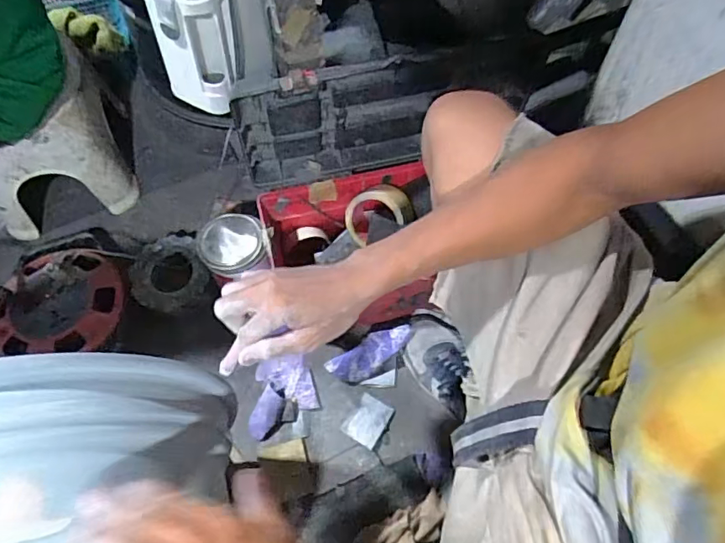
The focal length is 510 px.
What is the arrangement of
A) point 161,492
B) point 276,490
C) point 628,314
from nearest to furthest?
point 161,492 → point 628,314 → point 276,490

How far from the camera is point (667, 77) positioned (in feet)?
1.670

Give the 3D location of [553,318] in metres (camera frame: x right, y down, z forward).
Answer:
(0.177, 0.043, 0.482)

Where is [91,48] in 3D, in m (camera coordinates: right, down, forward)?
(-0.550, -0.452, 1.017)

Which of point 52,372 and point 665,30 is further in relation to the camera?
point 665,30

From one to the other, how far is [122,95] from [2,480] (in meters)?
0.862

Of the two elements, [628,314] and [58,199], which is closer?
[628,314]

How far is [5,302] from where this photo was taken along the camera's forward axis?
0.746 meters

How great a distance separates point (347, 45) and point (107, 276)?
1.797 feet

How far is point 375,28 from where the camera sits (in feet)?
2.971

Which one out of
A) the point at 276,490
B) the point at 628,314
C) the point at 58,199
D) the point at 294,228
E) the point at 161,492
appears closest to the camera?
the point at 161,492

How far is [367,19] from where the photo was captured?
0.891 meters

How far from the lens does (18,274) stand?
0.768m

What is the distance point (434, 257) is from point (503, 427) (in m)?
0.159

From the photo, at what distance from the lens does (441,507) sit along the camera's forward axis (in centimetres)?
68.7

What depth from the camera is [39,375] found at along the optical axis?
1.240 ft

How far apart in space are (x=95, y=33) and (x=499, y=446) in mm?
1053

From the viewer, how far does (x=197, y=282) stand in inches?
32.68

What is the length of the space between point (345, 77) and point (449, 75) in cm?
14.4

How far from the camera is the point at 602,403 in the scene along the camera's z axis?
38.6 cm

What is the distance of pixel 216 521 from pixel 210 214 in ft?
2.211

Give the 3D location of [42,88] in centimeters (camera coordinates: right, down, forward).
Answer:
(-45.4, -26.0, 71.0)
